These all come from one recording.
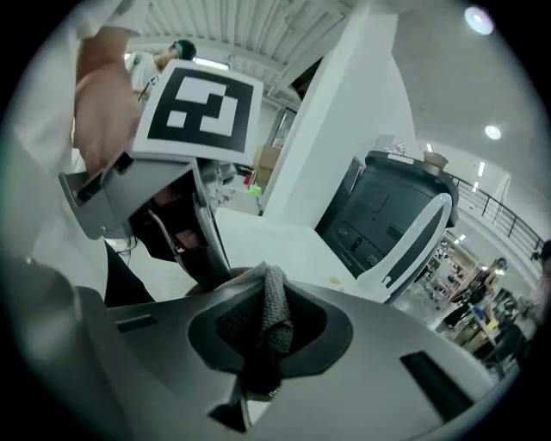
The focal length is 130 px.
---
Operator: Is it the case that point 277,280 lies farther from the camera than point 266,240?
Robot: No
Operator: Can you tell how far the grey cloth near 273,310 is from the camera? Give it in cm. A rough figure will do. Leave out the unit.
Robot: 6
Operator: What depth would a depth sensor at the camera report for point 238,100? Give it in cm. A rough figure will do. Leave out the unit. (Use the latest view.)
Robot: 7
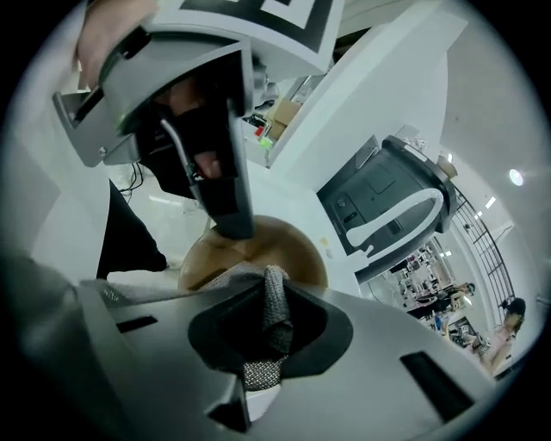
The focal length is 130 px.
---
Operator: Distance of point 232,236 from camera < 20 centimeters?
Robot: Yes
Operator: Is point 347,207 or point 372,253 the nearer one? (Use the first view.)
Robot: point 372,253
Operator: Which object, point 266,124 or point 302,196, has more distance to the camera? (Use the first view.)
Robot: point 266,124
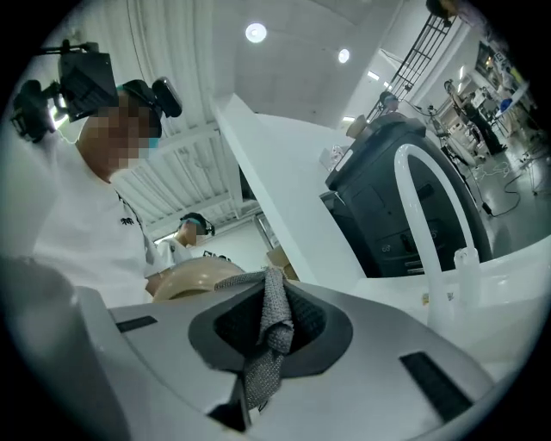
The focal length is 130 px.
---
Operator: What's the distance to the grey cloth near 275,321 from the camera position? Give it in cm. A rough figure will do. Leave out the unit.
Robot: 7
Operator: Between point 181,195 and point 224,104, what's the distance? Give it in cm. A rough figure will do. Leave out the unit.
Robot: 194
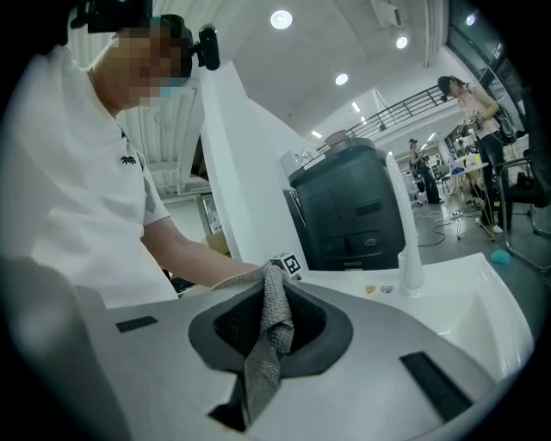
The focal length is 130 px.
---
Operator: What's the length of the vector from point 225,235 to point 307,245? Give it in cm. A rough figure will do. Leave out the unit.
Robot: 95
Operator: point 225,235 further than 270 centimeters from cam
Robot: No
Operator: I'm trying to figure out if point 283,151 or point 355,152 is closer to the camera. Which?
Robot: point 355,152
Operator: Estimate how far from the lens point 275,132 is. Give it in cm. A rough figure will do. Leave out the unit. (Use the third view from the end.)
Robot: 138
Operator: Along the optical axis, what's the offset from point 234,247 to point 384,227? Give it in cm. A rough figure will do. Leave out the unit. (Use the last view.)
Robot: -88
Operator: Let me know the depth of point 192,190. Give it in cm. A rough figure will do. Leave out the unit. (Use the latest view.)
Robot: 295
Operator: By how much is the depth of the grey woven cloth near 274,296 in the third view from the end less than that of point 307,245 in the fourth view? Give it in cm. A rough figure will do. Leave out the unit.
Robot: 75
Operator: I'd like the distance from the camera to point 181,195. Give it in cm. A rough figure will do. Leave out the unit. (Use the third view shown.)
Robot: 216
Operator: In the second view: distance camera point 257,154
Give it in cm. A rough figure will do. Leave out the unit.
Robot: 76
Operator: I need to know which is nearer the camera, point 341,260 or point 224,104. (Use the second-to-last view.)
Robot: point 341,260
